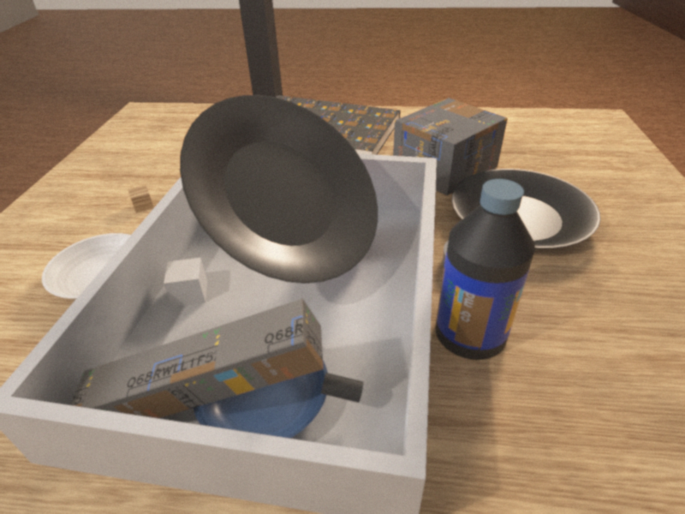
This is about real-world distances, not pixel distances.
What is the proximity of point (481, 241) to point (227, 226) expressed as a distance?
22.2cm

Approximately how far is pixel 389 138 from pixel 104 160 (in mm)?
468

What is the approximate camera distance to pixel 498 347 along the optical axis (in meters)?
0.428

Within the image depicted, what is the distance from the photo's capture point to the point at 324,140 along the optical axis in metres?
0.523

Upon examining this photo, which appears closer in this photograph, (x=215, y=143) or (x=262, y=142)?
(x=215, y=143)

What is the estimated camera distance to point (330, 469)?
287mm

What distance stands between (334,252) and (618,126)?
62.9cm

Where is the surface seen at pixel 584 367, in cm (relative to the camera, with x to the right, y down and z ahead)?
(21.9, 10.1, 42.2)

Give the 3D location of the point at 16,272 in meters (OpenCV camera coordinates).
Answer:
(-0.381, 0.019, 0.544)

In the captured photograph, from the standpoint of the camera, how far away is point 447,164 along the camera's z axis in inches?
24.44

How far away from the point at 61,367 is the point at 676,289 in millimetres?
597

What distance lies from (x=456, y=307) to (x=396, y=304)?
3.64 inches

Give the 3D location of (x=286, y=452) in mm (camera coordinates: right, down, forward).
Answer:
(-35, 122, 289)

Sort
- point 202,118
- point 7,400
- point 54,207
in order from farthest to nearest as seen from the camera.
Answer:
1. point 54,207
2. point 202,118
3. point 7,400

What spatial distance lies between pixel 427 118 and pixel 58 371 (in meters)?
0.536

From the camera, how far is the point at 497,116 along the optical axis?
2.163 ft

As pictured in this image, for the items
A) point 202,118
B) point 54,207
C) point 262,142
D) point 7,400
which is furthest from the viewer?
point 54,207

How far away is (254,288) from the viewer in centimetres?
51.0

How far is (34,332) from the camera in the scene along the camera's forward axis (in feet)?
1.547

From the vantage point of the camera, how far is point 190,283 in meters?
0.474

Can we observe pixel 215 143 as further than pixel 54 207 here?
No

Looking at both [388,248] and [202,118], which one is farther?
[388,248]

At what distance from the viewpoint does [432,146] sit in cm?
62.7
